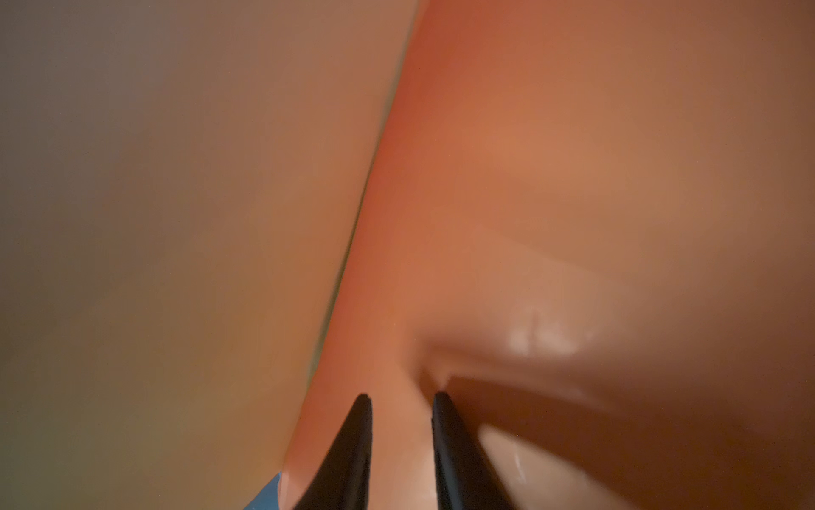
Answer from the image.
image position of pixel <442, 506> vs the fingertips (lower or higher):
Lower.
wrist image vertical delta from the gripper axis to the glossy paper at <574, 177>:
Up by 7.2 cm.
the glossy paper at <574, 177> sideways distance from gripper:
Right by 4.1 cm.
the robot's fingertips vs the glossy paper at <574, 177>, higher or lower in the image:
Lower.
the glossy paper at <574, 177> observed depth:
6.9 cm.
